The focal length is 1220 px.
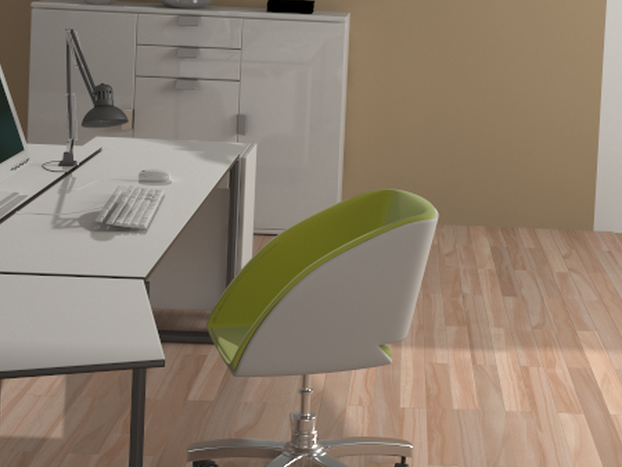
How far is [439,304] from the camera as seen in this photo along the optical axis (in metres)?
5.18

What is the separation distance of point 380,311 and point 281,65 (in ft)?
9.71

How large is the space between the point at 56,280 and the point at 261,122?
3166mm

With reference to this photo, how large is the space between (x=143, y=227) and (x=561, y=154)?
11.3 ft

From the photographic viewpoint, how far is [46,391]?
4.22m

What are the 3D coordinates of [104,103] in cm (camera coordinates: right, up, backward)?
(-63, 40, -383)

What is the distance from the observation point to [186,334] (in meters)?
4.69

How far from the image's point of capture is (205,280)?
468cm

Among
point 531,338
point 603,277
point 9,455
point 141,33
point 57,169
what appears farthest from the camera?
point 141,33

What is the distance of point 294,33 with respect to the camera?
5.93 m

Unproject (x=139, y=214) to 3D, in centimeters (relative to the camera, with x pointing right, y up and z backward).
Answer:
(-47, 6, -353)

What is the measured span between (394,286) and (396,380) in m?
1.20

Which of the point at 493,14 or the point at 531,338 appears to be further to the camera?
the point at 493,14

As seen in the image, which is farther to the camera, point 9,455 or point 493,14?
point 493,14

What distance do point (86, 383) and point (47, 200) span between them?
798 mm

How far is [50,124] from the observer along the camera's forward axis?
6.13m

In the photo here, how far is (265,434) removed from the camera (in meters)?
3.91

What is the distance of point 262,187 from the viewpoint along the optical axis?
613cm

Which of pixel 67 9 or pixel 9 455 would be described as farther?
pixel 67 9

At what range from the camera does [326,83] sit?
598cm

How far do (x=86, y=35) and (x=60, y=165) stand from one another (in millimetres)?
1942

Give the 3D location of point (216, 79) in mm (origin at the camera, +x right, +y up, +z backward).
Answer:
(-466, 751, -6057)

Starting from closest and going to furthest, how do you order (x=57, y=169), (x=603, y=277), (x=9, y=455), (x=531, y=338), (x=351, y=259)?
(x=351, y=259)
(x=9, y=455)
(x=57, y=169)
(x=531, y=338)
(x=603, y=277)
